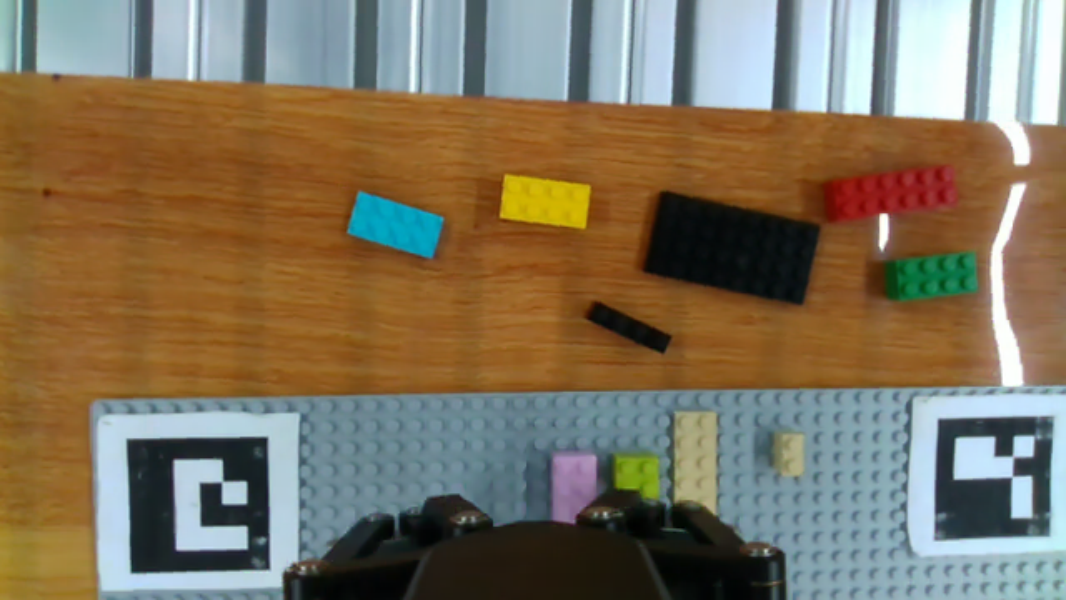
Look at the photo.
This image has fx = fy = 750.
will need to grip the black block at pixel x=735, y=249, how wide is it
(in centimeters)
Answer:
3.0 cm
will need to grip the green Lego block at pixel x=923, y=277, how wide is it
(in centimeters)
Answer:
1.5 cm
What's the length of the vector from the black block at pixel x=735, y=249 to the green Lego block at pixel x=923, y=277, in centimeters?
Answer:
7.3 cm
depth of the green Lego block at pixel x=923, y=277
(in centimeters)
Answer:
29.0 cm
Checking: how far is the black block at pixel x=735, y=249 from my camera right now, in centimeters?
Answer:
28.8 cm
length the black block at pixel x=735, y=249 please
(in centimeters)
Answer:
6.3 cm
